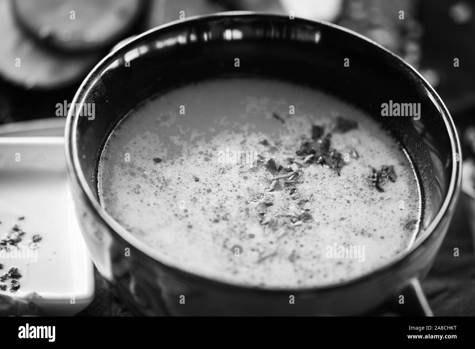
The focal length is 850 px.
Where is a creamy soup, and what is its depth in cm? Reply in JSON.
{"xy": [261, 185], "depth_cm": 28.5}
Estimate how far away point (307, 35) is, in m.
0.32
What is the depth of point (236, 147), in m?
0.30
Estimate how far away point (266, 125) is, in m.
0.32
